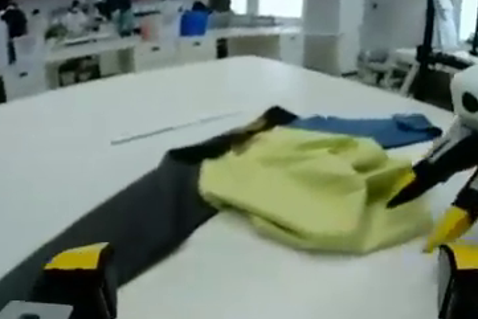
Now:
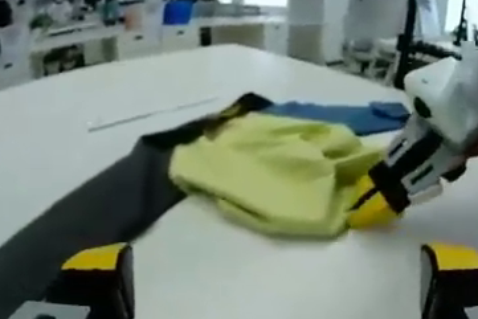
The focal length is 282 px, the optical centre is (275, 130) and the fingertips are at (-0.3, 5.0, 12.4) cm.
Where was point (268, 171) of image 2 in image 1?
[298, 186]
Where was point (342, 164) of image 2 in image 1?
[372, 179]
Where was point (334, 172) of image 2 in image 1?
[365, 187]
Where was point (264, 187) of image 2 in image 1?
[295, 202]
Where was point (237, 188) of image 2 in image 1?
[269, 204]
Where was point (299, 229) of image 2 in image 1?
[333, 245]
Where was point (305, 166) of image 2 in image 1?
[336, 181]
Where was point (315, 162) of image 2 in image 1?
[346, 176]
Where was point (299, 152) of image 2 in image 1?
[329, 167]
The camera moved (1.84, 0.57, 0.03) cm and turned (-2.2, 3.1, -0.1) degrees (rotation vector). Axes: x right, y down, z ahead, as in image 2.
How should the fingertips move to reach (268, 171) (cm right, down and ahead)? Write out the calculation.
Match in image 1: (298, 186)
Lens distortion: too large to triangulate
Depth by eye: about 33.6 cm
Right of the camera = (x - centre x) * depth / focal length = (268 - 275) * 33.6 / 282 = -0.8 cm
Down from the camera = (y - centre y) * depth / focal length = (171 - 130) * 33.6 / 282 = 4.9 cm
From the fingertips = (right, down, depth) - fingertips = (-0.8, 4.9, 33.6) - (-0.3, 5.0, 12.4) = (-0.5, -0.1, 21.2) cm
If I closed now, would that point be between the fingertips? no
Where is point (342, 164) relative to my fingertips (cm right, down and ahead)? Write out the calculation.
Match in image 1: (372, 179)
Lens distortion: too large to triangulate
Depth by eye: about 32.0 cm
Right of the camera: about 7.8 cm
Down from the camera: about 4.0 cm
From the fingertips = (right, down, depth) - fingertips = (7.8, 4.0, 32.0) - (-0.3, 5.0, 12.4) = (8.1, -1.0, 19.6) cm
If I closed now, would that point be between the fingertips? no
